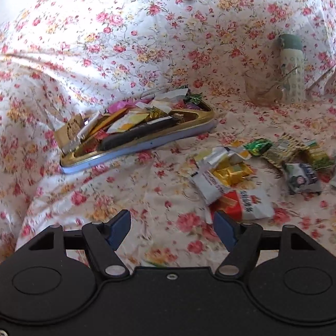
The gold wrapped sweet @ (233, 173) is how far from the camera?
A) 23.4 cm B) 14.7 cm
A
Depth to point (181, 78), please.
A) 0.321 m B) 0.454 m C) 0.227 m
B
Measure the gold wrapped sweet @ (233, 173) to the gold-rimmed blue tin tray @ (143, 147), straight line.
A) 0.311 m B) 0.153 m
B
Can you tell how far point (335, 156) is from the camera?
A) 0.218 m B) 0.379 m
A
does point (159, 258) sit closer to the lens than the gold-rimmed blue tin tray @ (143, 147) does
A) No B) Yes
B
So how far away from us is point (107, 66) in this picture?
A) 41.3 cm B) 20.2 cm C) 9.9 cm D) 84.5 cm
A
